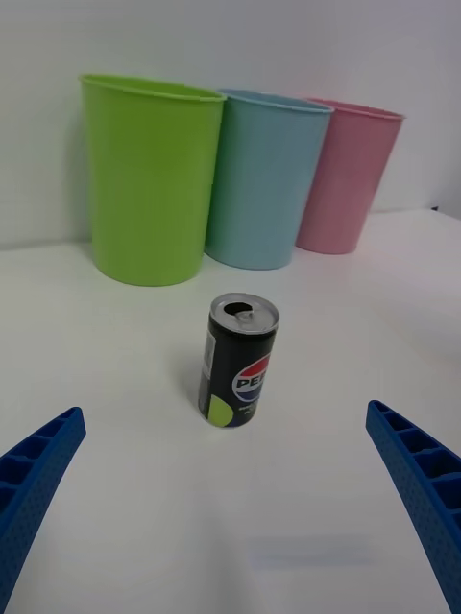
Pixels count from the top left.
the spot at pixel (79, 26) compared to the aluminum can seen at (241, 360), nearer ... aluminum can seen at (241, 360)
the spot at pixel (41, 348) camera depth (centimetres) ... 37
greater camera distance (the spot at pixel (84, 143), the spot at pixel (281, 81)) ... spot at pixel (281, 81)
